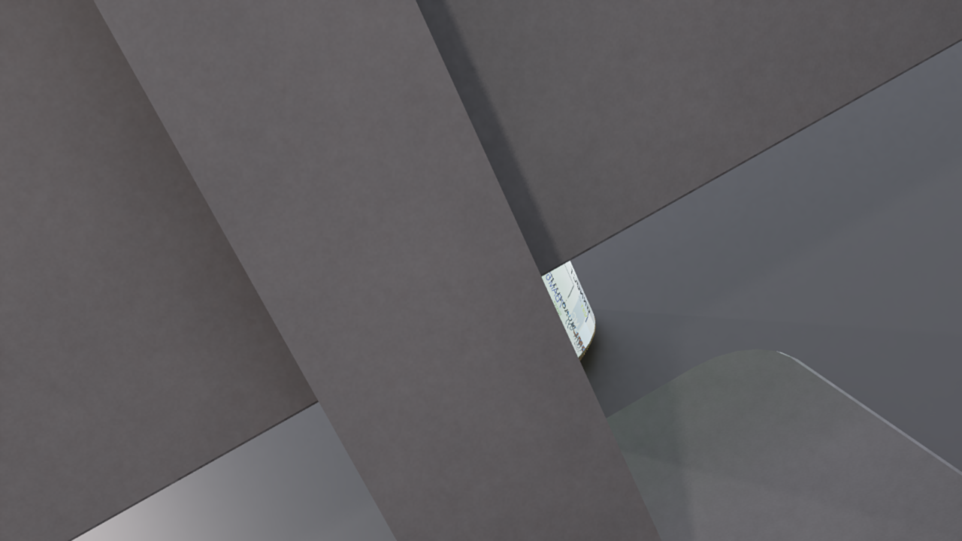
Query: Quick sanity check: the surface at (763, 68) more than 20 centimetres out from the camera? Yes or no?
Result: yes
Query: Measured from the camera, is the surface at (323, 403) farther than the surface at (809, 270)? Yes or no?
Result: no
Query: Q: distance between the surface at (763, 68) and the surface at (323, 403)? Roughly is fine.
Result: Somewhere around 13 centimetres.
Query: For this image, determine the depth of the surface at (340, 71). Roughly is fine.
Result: 27 centimetres.
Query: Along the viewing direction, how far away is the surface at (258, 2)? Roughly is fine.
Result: About 26 centimetres.
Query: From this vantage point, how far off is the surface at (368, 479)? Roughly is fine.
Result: 30 centimetres or so.
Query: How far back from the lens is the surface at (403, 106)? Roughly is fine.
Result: Looks like 28 centimetres.
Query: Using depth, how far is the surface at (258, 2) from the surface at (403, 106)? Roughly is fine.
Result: Roughly 4 centimetres in a straight line.
